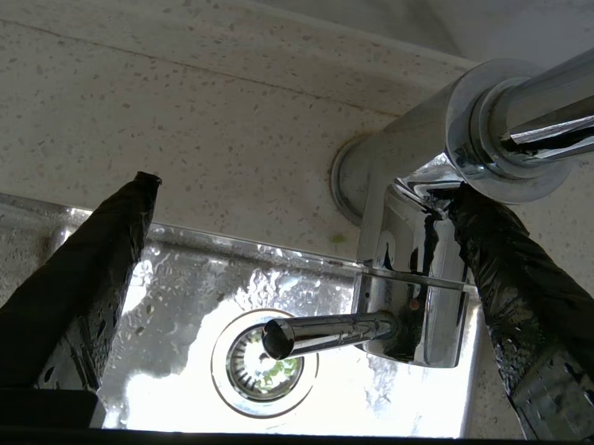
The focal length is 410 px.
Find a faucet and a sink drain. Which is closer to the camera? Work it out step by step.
Faucet: pixel (494, 136), depth ≈ 12.6 cm
Sink drain: pixel (263, 384), depth ≈ 44.4 cm
Compare the depths: 12.6 < 44.4
Answer: faucet
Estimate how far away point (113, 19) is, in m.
0.21
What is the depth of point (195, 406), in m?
0.44
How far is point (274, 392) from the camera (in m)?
0.44
